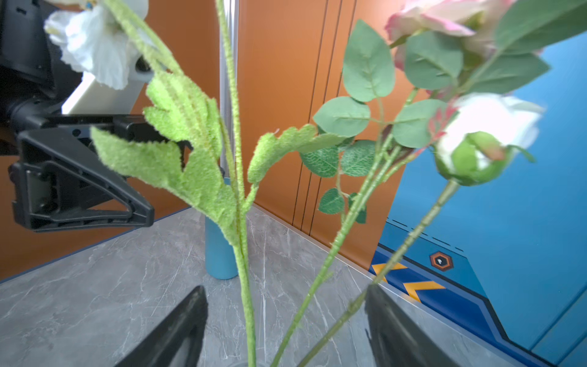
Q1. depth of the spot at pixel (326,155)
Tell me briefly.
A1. Looks like 168 millimetres.

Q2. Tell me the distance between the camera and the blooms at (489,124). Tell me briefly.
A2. Close to 130 millimetres.

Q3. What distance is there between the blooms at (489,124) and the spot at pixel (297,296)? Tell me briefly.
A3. Around 462 millimetres.

